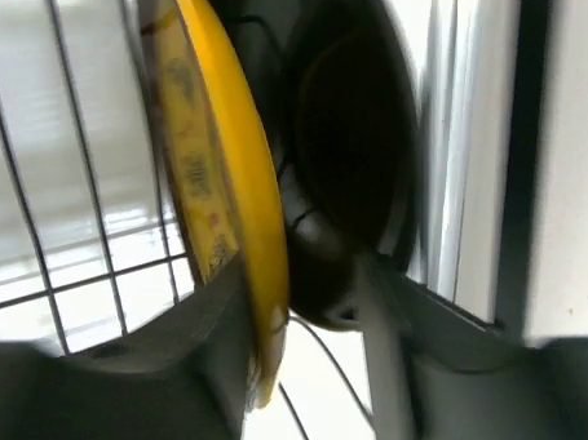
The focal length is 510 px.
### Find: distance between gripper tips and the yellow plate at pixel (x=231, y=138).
I estimate 51mm.

